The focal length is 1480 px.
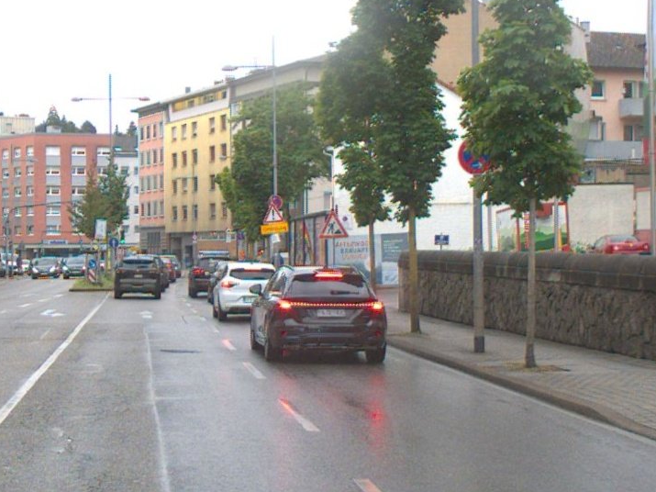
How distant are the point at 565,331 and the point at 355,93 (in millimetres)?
6421

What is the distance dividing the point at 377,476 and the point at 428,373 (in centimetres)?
1031

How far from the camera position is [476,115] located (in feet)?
68.5

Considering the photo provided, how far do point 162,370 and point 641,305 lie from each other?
6.82 metres

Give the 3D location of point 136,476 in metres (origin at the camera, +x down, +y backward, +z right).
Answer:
(1.63, -10.89, -1.42)

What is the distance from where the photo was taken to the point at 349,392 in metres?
18.2

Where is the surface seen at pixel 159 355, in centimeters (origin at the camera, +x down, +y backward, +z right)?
(175, -2465, -282)

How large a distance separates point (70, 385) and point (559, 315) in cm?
1053

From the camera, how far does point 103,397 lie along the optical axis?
1667cm

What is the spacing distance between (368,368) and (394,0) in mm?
8378

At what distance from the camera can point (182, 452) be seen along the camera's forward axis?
12.3 metres

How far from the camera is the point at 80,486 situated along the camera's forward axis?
10206 millimetres

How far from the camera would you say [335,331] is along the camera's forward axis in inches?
874

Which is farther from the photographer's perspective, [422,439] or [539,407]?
[539,407]

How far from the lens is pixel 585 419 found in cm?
1559

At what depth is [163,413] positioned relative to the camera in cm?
1515

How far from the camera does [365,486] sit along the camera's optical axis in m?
10.6

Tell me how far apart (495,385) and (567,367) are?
1904 mm

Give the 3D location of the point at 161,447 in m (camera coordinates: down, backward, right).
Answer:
(1.64, -12.55, -1.42)
